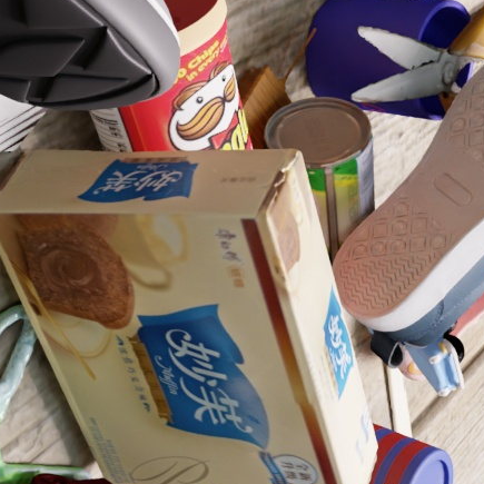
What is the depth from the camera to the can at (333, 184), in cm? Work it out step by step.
Opposite edges: (283, 106), (353, 230)
Actual span parallel to the image plane ≈ 9.2 cm
Span in the image = sqrt((353 - 283)^2 + (230 - 106)^2) = 142 px
Focal length ≈ 1020 px
Distance from the camera = focal length * actual span / span in the image = 1020 * 9.2 / 142 = 66.1 cm
